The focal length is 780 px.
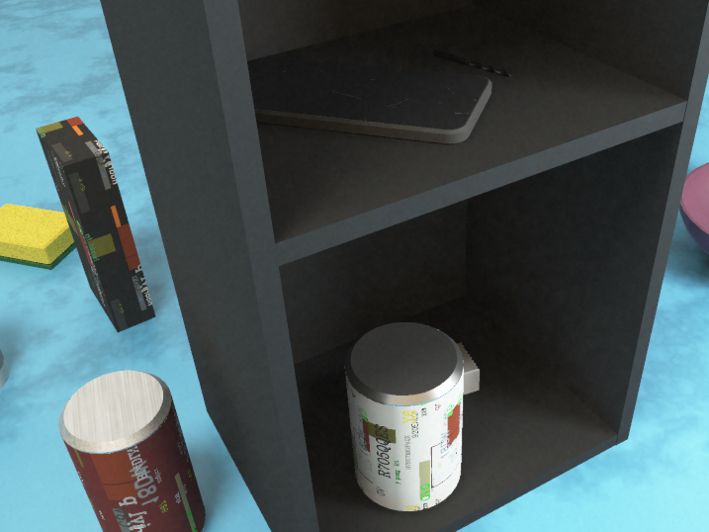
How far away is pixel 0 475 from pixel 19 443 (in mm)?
30

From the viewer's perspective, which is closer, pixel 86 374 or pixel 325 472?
pixel 325 472

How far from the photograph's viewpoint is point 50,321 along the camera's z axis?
726 mm

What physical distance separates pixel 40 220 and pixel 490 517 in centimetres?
55.7

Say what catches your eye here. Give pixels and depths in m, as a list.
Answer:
- box (97, 221): 0.643 m
- sponge (24, 236): 0.793 m
- can (405, 414): 0.459 m

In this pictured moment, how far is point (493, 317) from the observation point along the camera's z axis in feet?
2.19

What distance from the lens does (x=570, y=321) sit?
1.860ft

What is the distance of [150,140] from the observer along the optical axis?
43.5cm

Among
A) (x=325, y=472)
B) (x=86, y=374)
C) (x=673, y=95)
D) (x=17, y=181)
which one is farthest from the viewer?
(x=17, y=181)

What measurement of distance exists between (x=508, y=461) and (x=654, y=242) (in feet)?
0.62

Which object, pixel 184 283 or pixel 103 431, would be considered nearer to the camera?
pixel 103 431

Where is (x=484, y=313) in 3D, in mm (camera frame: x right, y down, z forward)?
(113, 42, 677)

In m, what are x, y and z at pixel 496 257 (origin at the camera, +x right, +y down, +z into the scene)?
(0.115, -0.007, 0.629)

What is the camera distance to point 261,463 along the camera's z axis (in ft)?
1.54

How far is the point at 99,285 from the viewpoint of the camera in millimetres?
690

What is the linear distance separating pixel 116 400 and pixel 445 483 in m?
0.22

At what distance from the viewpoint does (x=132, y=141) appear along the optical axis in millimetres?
1014

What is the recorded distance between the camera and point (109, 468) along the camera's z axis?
448 millimetres
